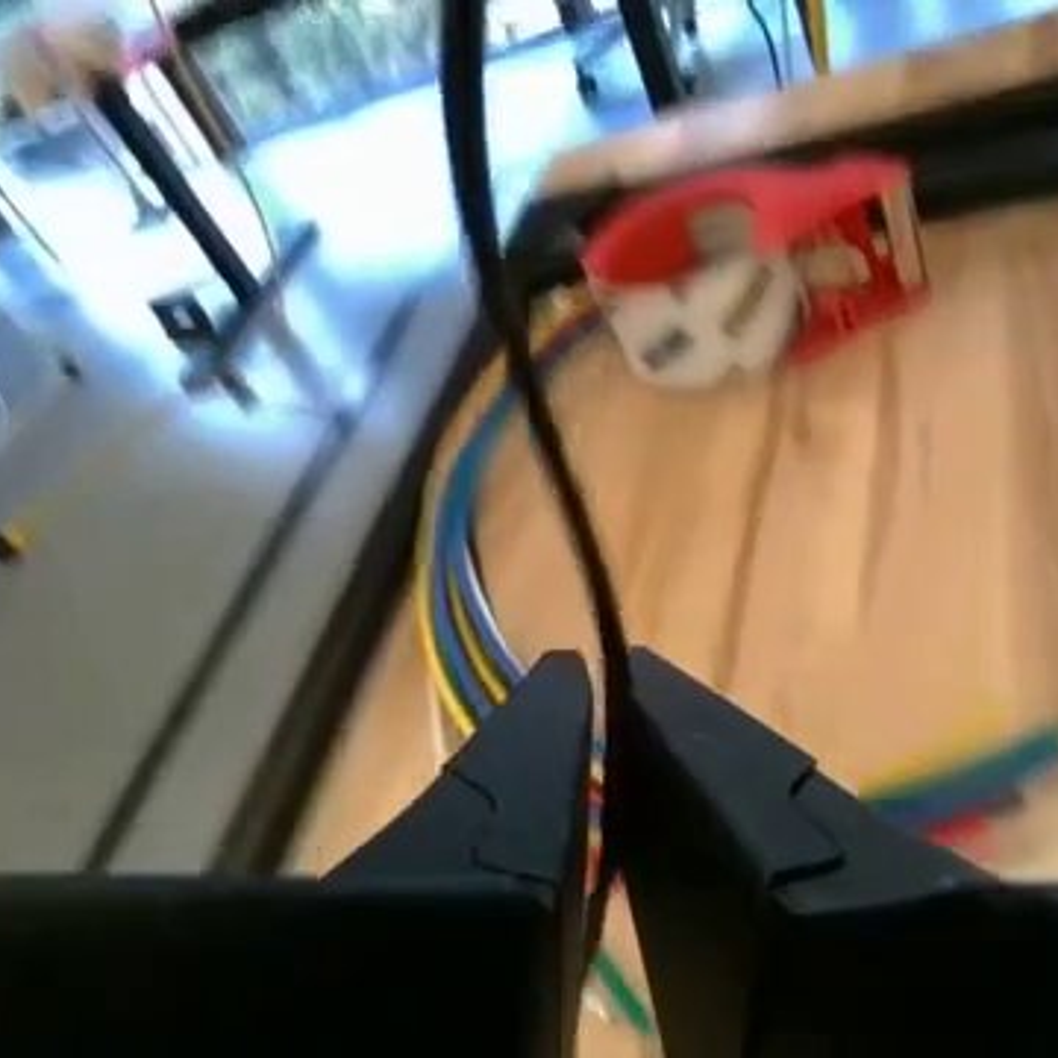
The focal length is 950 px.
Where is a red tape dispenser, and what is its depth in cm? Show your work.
Pixel: (753, 263)
Edge pixels: (599, 305), (916, 228)
Span in pixels = √((916 − 599)² + (305 − 228)²) = 326 px
True span ≈ 12.9 cm
Distance = focal length × true span / span in pixels = 950 × 12.9 / 326 = 37.6 cm
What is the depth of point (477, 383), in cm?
47.8
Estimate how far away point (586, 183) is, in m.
0.555
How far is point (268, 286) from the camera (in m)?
2.930
